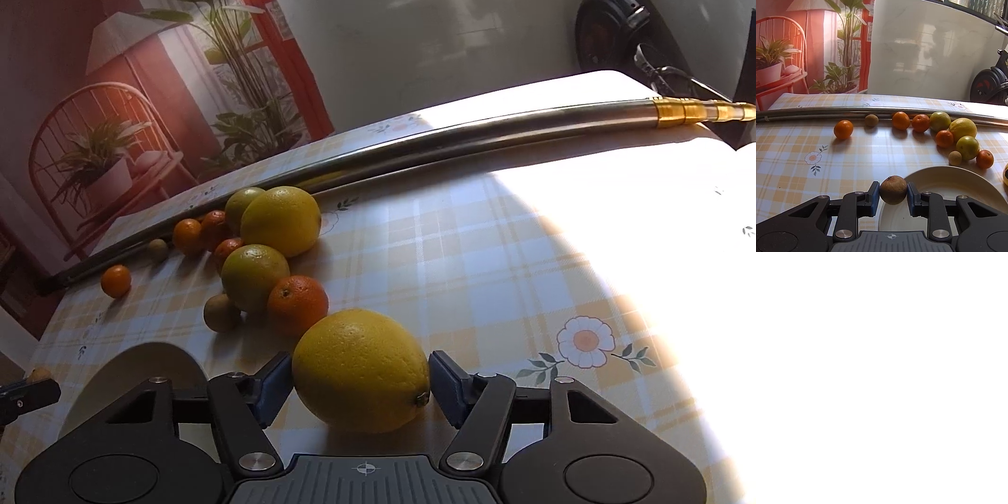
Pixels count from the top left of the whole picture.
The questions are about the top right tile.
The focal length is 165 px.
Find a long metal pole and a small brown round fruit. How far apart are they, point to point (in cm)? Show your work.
Long metal pole: at (829, 113), depth: about 34.2 cm
Small brown round fruit: at (893, 189), depth: about 13.7 cm
Gap across the image: about 17.8 cm
Depth gap = 34.2 - 13.7 = 20.5 cm
Straight-line distance = sqrt(gap across the image^2 + depth gap^2) = sqrt(17.8^2 + 20.5^2) = 27.1 cm
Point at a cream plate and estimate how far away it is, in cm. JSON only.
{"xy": [952, 185], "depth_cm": 24.3}
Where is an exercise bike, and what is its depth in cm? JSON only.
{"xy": [996, 86], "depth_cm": 104.4}
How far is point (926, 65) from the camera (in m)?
1.322
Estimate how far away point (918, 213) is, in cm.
10.0
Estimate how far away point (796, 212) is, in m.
0.074
